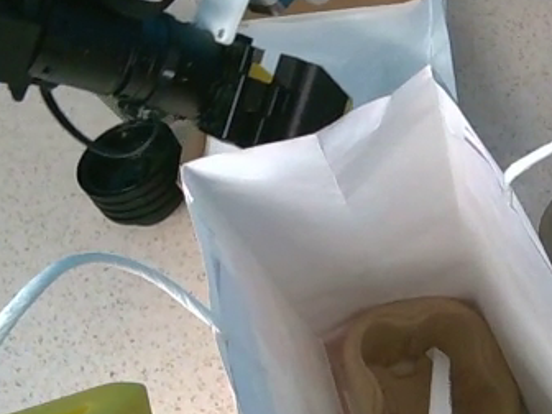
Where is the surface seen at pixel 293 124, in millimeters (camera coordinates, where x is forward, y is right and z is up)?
(394, 11, 51)

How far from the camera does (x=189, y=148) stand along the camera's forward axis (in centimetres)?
57.8

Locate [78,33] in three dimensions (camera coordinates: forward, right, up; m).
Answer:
(0.341, -0.101, 0.090)

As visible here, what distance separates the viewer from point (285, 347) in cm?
31.5

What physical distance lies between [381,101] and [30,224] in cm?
48.0

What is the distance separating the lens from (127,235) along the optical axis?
598 mm

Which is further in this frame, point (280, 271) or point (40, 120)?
point (40, 120)

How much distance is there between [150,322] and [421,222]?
286 millimetres

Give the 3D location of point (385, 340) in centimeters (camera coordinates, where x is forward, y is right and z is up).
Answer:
(42.3, 7.2, -8.8)

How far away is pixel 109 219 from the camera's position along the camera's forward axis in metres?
0.58

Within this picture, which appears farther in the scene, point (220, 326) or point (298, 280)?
point (298, 280)

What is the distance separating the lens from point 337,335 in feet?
1.41

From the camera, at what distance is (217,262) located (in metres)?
0.25

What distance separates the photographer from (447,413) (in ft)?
0.99

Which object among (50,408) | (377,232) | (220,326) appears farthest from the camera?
(377,232)

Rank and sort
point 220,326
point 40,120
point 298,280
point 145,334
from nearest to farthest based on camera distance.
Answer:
point 220,326 → point 298,280 → point 145,334 → point 40,120

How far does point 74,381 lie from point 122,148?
19.9 cm

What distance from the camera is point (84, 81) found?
1.181 feet

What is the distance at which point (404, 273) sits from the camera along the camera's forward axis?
1.261 ft

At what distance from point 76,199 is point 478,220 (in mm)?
447

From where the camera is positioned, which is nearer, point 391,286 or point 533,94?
point 391,286

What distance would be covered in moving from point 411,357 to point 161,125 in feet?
0.98

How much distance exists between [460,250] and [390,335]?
82mm
